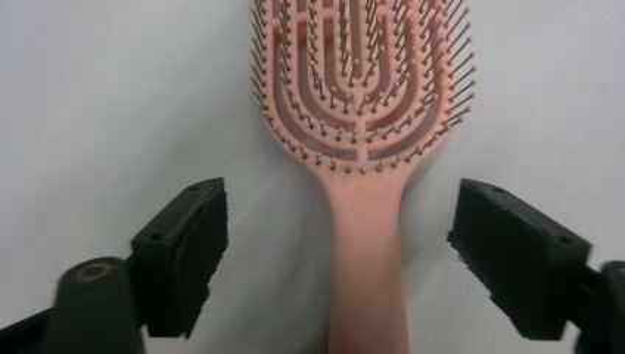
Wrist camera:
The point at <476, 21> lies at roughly 12.4 centimetres from the camera.
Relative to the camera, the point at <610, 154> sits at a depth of 11.7 centimetres.
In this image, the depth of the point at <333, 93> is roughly 11.0 centimetres.
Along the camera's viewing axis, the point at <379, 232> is 9.8 centimetres out.
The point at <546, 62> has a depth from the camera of 12.1 centimetres.
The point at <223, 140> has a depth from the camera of 12.7 centimetres.
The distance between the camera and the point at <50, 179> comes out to 13.1 centimetres.
